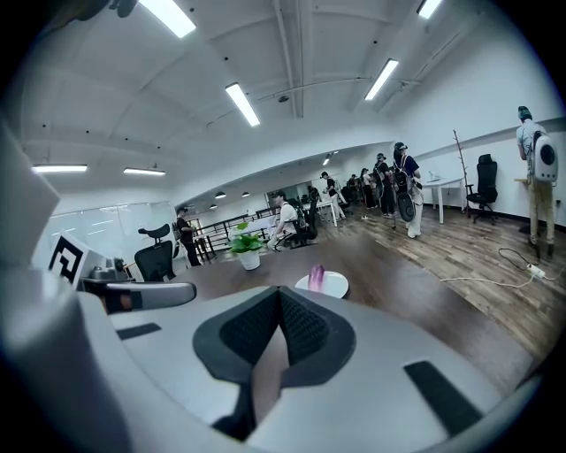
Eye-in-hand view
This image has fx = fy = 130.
1. Find the eggplant and give the pixel. Return JSON.
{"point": [316, 278]}
2. Checking: how far is pixel (179, 179) from my camera right now (m)? Return JSON.
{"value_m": 4.02}
